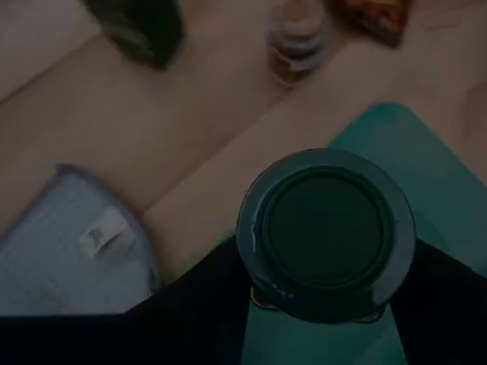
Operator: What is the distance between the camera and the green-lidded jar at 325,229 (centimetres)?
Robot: 7.6 cm.
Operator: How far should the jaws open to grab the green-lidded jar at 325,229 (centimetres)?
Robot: 4.0 cm.
